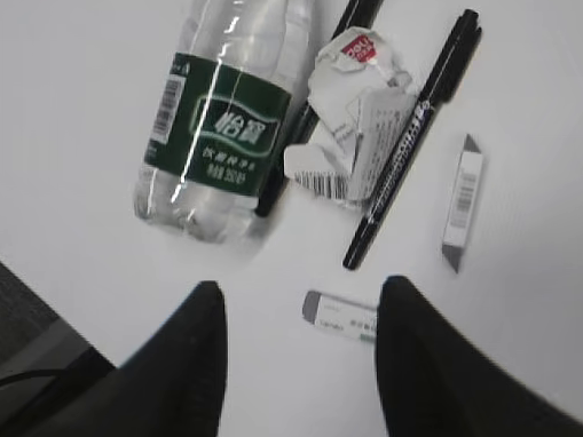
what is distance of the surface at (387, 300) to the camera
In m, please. 0.107 m
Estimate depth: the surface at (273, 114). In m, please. 0.260 m
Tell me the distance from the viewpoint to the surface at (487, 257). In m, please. 0.277 m
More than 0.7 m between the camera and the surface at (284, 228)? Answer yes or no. no
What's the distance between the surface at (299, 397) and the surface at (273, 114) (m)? 0.151 m
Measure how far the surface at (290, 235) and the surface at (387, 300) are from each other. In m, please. 0.194 m
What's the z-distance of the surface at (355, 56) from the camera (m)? 0.277 m
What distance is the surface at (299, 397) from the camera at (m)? 0.303 m
